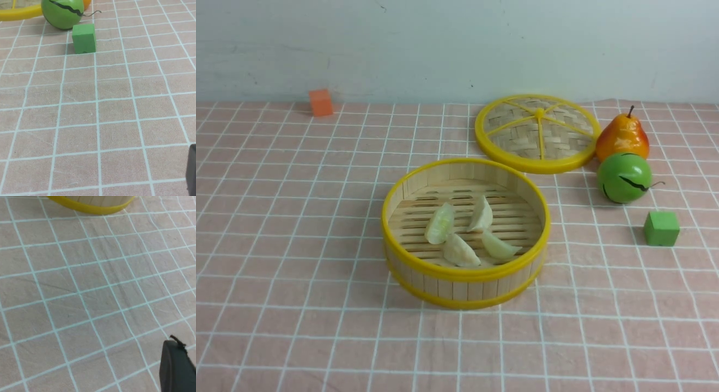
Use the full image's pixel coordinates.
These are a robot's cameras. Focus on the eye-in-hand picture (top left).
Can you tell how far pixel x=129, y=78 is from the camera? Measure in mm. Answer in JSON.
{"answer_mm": 344}
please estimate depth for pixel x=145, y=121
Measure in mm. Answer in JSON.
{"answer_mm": 283}
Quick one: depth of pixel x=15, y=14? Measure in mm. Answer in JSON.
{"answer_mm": 508}
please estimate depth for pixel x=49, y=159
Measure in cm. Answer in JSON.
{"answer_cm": 25.8}
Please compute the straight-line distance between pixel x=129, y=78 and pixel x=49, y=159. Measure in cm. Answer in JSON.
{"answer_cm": 15.8}
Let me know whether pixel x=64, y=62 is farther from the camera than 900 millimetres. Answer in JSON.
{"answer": false}
